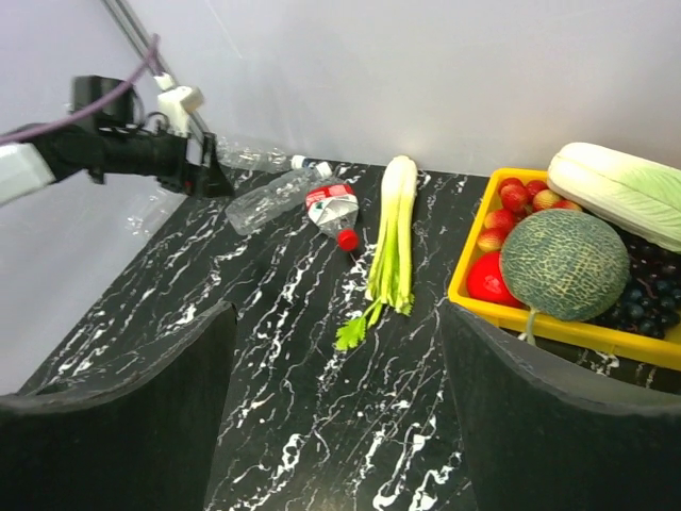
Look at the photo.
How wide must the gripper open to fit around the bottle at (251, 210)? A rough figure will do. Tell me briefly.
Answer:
Probably around 64mm.
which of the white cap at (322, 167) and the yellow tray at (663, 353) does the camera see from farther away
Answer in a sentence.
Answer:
The farther one is the white cap.
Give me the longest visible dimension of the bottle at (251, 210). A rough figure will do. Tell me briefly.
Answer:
Best guess, 214mm.
